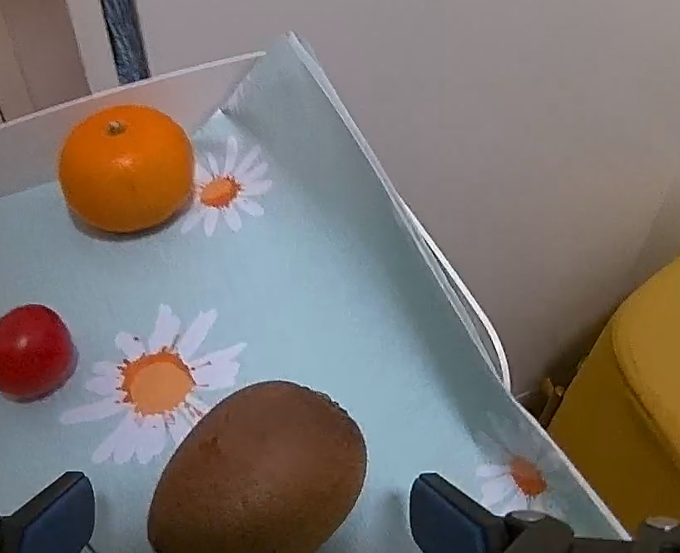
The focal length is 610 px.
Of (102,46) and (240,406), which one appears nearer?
(240,406)

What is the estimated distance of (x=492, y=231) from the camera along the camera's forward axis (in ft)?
2.070

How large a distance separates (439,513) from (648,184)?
2.377 feet

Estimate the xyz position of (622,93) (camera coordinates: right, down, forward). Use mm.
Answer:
(291, -188, 568)

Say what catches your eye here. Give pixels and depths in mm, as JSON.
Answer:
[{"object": "small red tomato", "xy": [29, 351], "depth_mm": 190}, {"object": "brown kiwi", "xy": [258, 495], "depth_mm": 150}, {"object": "orange", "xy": [127, 168], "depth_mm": 238}]

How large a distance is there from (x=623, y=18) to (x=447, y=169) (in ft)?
0.743

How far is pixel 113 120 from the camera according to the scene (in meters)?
0.243

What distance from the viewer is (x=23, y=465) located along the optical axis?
18.6 centimetres

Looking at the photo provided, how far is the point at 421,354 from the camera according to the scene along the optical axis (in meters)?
0.213

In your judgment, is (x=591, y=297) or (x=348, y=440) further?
(x=591, y=297)

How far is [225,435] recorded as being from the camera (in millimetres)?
160

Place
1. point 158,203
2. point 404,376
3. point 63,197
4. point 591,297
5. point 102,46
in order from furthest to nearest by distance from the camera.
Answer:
point 591,297 > point 102,46 > point 63,197 > point 158,203 > point 404,376

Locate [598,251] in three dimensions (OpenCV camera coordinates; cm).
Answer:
(34.5, -3.9, 77.7)

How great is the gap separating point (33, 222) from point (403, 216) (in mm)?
172

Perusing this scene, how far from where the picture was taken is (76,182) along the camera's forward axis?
0.241 metres

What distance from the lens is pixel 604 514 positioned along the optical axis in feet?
0.511

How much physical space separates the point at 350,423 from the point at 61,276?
0.145m

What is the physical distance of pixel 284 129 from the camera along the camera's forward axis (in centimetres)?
26.4
